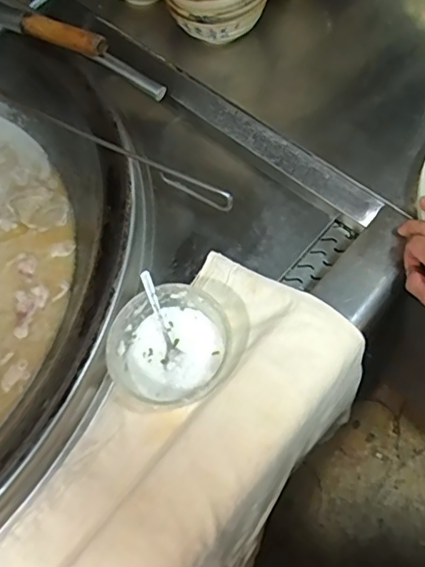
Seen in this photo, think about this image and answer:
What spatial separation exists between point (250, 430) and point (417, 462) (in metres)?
0.869

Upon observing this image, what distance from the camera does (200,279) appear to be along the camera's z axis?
72.1cm

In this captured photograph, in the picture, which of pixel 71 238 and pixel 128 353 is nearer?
pixel 128 353

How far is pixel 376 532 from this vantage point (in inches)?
49.57

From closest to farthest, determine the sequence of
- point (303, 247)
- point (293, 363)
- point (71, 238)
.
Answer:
1. point (293, 363)
2. point (303, 247)
3. point (71, 238)

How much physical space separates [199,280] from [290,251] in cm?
13.0

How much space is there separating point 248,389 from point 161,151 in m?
0.416

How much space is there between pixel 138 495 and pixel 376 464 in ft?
2.891

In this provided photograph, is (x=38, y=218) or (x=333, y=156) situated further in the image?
(x=38, y=218)

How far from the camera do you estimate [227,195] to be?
0.700m

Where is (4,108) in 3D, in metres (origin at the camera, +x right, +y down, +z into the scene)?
(-0.376, -0.318, 0.971)

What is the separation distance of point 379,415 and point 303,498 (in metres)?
0.264

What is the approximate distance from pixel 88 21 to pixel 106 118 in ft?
0.862

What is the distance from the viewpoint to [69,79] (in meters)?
0.838

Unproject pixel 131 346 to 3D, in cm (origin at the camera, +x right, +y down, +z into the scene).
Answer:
(-9.6, 7.4, 67.8)

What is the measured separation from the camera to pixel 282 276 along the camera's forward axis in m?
0.718

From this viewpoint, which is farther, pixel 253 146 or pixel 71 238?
pixel 71 238

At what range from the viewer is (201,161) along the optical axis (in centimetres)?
81.9

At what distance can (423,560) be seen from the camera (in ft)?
4.042

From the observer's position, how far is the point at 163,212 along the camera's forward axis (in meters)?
0.782

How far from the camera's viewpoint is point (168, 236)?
2.536 ft

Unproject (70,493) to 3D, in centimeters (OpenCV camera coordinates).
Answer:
(-15.1, 22.2, 63.2)

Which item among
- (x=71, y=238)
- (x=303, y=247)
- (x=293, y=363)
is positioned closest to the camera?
(x=293, y=363)
